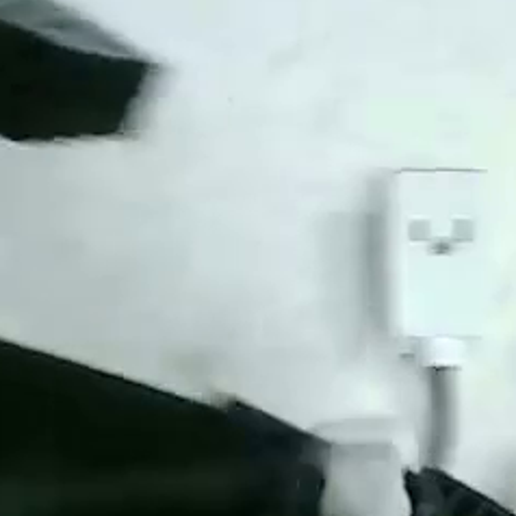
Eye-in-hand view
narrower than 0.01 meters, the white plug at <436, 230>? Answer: no
